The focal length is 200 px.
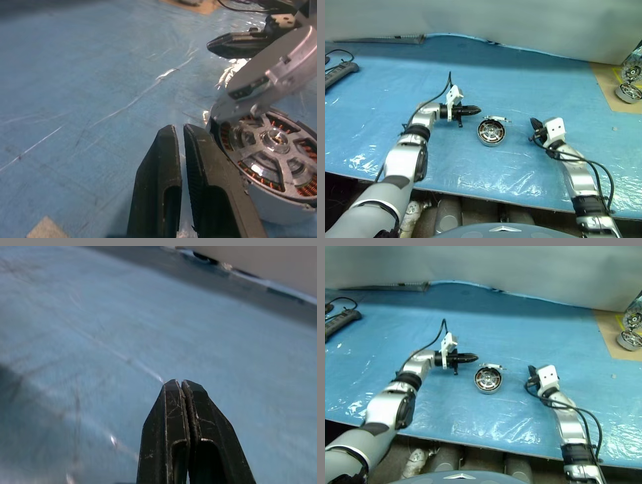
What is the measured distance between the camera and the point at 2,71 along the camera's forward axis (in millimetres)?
204

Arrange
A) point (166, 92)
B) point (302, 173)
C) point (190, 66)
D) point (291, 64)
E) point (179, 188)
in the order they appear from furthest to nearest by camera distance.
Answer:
1. point (190, 66)
2. point (166, 92)
3. point (302, 173)
4. point (291, 64)
5. point (179, 188)

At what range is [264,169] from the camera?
0.398ft

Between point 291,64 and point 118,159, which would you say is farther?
point 118,159

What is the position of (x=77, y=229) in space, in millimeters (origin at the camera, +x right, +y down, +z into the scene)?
(-45, 61, 108)

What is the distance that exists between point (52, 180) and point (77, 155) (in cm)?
2.3

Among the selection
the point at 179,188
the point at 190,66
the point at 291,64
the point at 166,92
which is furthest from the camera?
the point at 190,66

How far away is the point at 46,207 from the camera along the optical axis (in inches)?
4.48

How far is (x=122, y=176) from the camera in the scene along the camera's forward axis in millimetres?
136

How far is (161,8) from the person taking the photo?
49.4 centimetres

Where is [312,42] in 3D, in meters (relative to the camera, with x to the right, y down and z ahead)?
(0.080, -0.040, 0.099)

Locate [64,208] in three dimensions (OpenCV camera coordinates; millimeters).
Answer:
(-56, 53, 115)

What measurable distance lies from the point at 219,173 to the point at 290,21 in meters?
0.233

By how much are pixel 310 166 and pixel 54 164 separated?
0.173 m

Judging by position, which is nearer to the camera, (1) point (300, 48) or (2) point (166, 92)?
(1) point (300, 48)

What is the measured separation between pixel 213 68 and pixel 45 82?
0.218 m

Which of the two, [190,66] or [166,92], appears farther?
[190,66]

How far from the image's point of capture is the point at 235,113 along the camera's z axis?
4.76 inches

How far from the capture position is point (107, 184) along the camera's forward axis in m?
0.129

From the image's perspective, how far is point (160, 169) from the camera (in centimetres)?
6.5

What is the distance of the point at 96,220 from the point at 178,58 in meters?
0.243

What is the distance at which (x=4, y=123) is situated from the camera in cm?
15.5

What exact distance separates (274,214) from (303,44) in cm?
9.7
